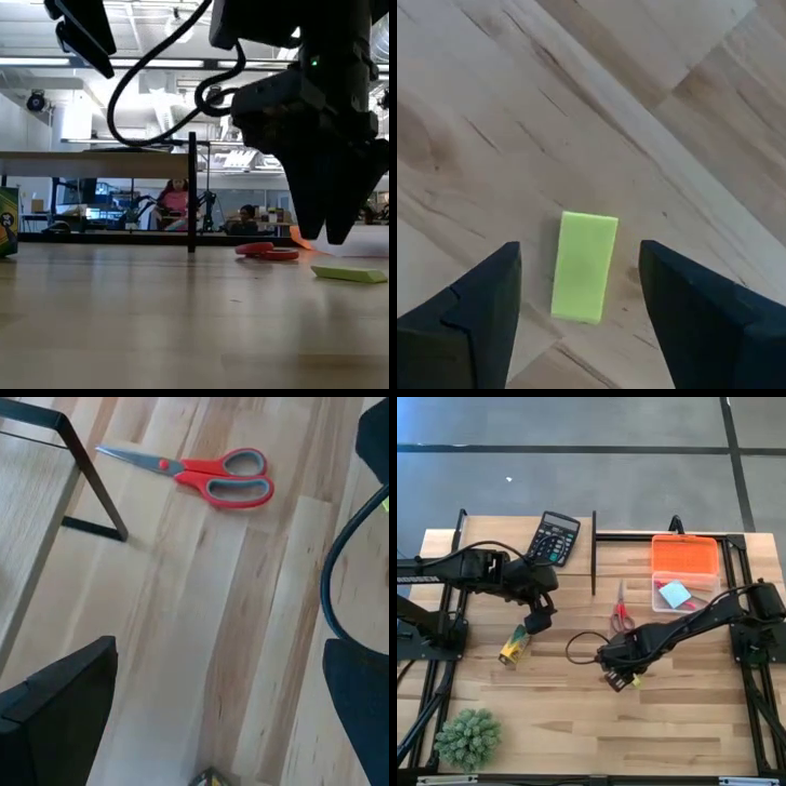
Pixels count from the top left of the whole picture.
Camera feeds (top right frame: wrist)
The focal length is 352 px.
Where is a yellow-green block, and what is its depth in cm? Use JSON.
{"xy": [586, 265], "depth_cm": 13.3}
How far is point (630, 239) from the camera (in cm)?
13.0
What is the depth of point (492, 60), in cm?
11.5
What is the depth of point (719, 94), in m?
0.11
